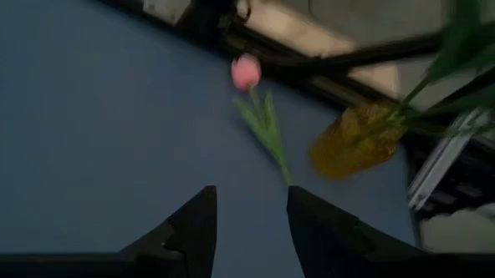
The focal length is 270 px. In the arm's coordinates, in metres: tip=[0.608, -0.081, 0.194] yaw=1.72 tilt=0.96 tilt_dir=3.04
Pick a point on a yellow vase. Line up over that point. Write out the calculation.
Yellow vase: pixel (354, 146)
Where the gripper would land: (178, 270)
Offset right in the picture ≈ 0.167 m
Offset up in the picture ≈ 0.122 m
Picture right, in the arm's axes = (cos(yaw), sin(yaw)) = (cos(1.72), sin(1.72)) = (-0.149, 0.989)
Picture up, in the arm's axes = (-sin(yaw), cos(yaw)) = (-0.989, -0.149)
Move = offset right × picture right + offset up × picture up = 0.167 × (-0.149, 0.989) + 0.122 × (-0.989, -0.149) = (-0.146, 0.147) m
New position = tip + move = (0.608, -0.081) + (-0.146, 0.147) = (0.462, 0.066) m
Distance to move = √((-0.146)² + 0.147²) = 0.207 m
Lined up already (within 0.02 m)? 0.207 ≥ 0.02, so no
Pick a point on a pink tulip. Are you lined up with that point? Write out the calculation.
Pink tulip: pixel (245, 66)
Where the gripper would land: (178, 270)
Offset right in the picture ≈ 0.056 m
Offset up in the picture ≈ 0.249 m
Picture right, in the arm's axes = (cos(yaw), sin(yaw)) = (cos(1.72), sin(1.72)) = (-0.149, 0.989)
Picture up, in the arm's axes = (-sin(yaw), cos(yaw)) = (-0.989, -0.149)
Move = offset right × picture right + offset up × picture up = 0.056 × (-0.149, 0.989) + 0.249 × (-0.989, -0.149) = (-0.255, 0.018) m
New position = tip + move = (0.608, -0.081) + (-0.255, 0.018) = (0.353, -0.063) m
Distance to move = √((-0.255)² + 0.018²) = 0.256 m
Lined up (within 0.02 m)? 0.256 ≥ 0.02, so no
